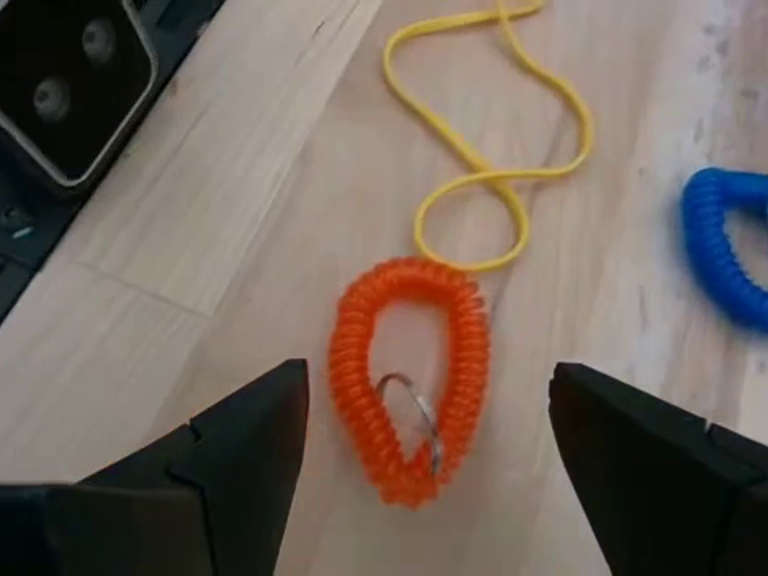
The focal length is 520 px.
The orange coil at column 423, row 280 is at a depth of 0.13 m.
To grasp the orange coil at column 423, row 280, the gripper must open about 0.04 m.
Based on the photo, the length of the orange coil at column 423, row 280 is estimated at 0.06 m.
